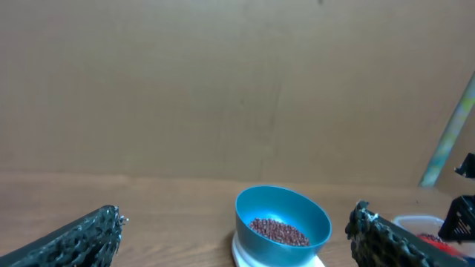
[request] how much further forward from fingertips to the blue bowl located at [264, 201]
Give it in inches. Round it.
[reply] Roughly 12 inches ahead of the tips.
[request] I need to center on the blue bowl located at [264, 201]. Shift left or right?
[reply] Right, no doubt.
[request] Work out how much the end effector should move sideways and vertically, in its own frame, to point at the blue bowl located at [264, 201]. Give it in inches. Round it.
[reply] Shift 2 inches right and 11 inches down.
